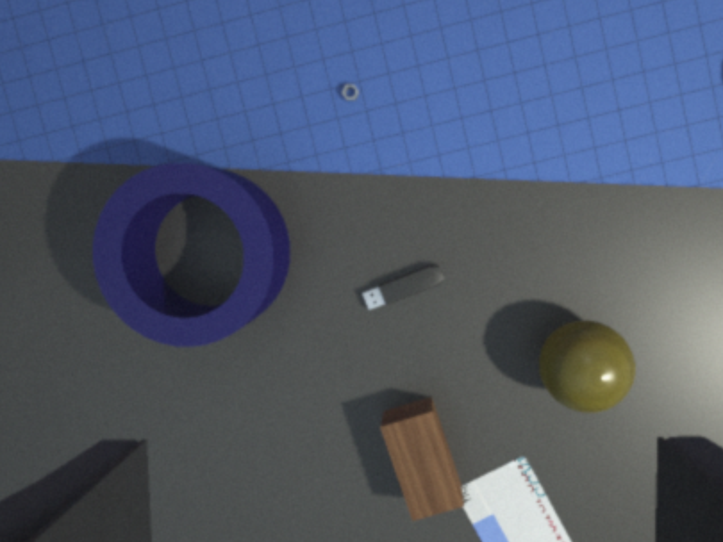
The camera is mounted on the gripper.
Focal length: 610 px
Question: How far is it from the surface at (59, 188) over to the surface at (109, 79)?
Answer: The estimated distance from the surface at (109, 79) to the surface at (59, 188) is 8.2cm.

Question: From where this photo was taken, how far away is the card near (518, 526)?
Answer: In camera coordinates, the card near (518, 526) has a depth of 41.6cm.

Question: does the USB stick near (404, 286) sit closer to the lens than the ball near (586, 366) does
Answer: No.

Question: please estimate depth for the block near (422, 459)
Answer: Along the camera's viewing axis, the block near (422, 459) is 38.7cm out.

